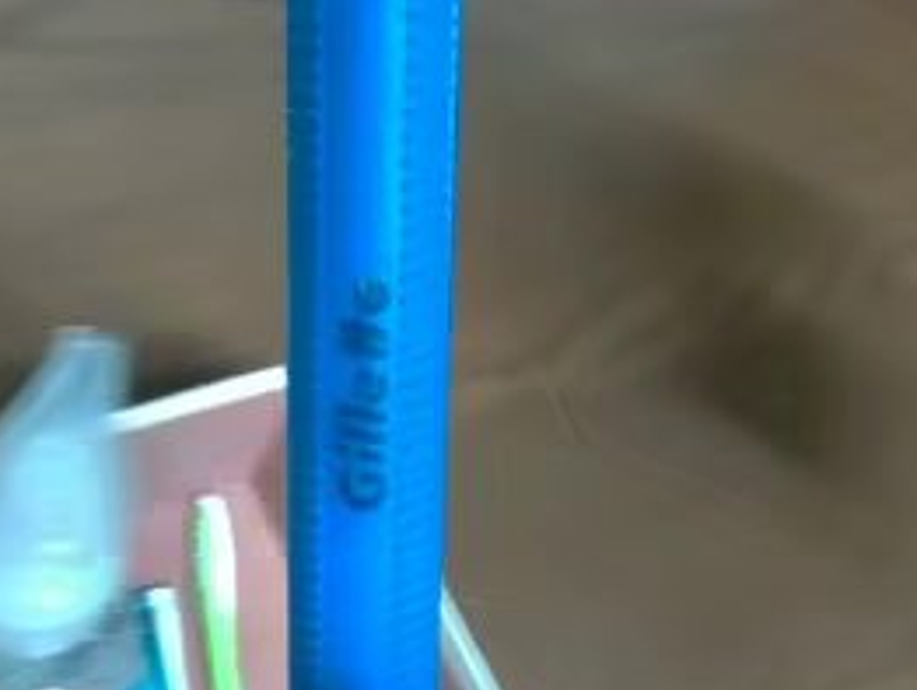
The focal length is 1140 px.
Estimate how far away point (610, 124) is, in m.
0.61
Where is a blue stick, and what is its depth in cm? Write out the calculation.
Pixel: (386, 390)
Edge pixels: (292, 385), (449, 385)
Apparent span = 449 − 292 = 157 px
Physical span ≈ 1.0 cm
Depth = focal length × physical span / apparent span = 1140 × 1.0 / 157 = 7.3 cm
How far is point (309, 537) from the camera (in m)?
0.07
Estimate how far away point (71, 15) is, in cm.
53.3
